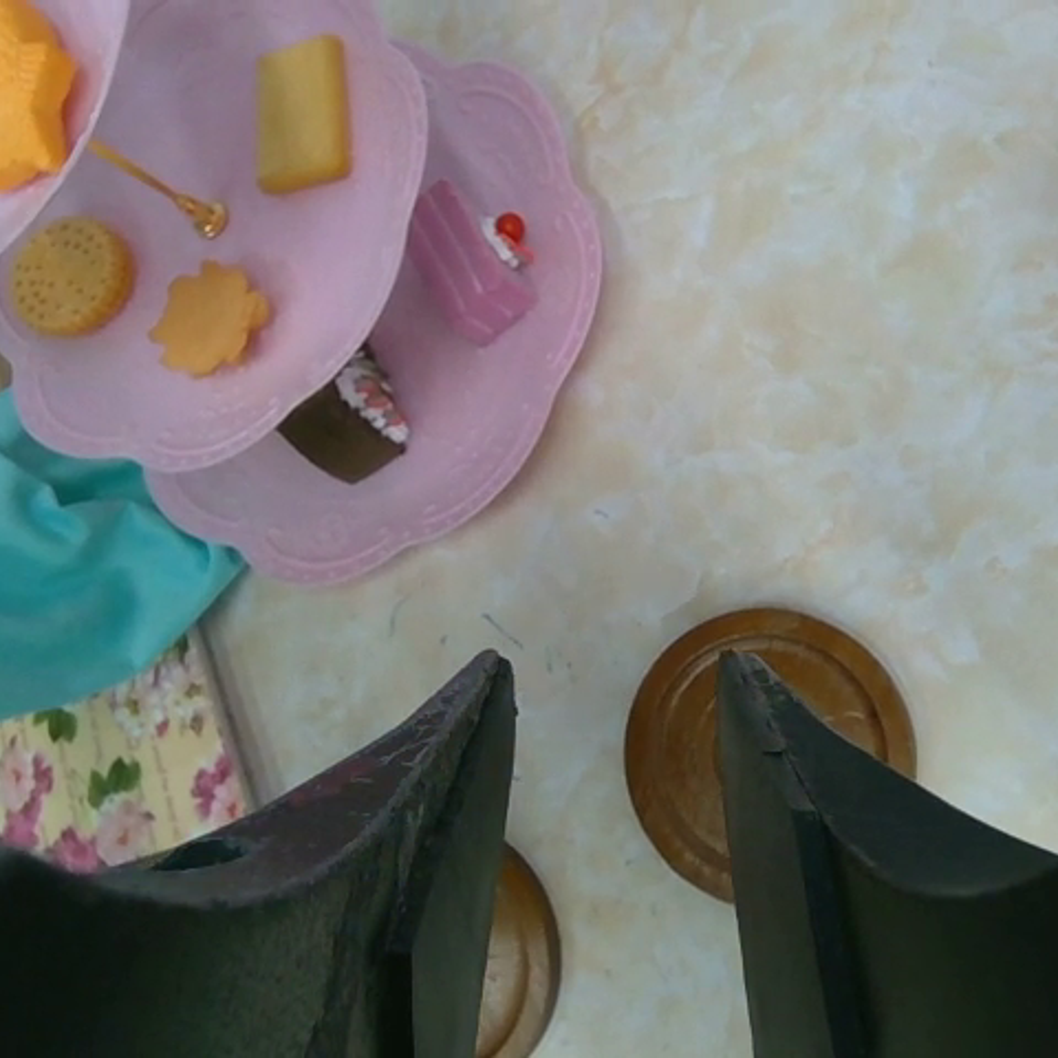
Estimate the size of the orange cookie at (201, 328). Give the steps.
Real size ≈ 4.2 cm
Edges: (176, 368), (239, 270)
Size in pixels = √((239 − 176)² + (368 − 270)²) = 117 px
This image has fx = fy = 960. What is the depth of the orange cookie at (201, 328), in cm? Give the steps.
Depth = focal length × real size ÷ size in pixels = 960 × 4.2 ÷ 117 = 34.5 cm
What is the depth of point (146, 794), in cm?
45.9
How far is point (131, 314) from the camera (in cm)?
36.5
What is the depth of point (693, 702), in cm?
36.7
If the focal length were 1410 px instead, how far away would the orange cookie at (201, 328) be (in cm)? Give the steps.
Depth = focal length × real size ÷ size in pixels = 1410 × 4.2 ÷ 117 = 50.6 cm
